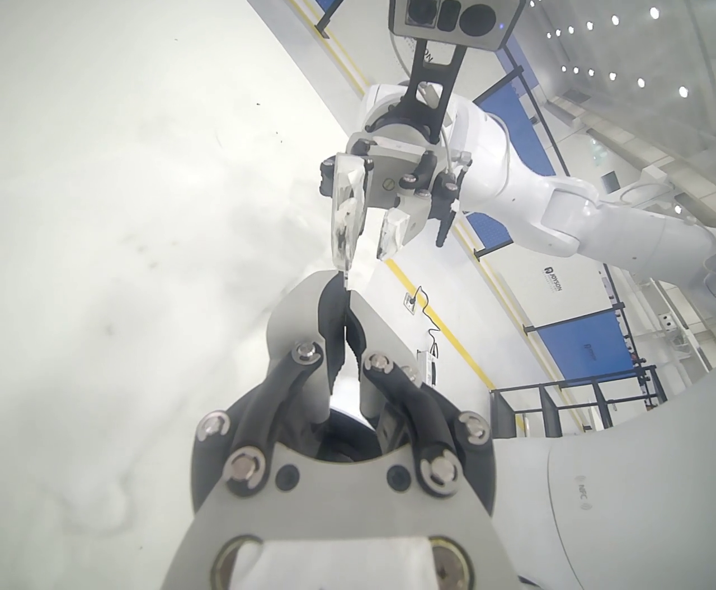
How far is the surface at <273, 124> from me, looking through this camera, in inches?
~16.5 inches.
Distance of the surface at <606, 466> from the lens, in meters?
~0.297 meters.
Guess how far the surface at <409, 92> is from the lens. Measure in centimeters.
~20.6 centimeters.
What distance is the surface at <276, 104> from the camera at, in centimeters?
~44.3 centimeters.
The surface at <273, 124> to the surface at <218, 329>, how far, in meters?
~0.348 meters.
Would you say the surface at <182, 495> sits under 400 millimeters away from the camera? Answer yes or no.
Yes.
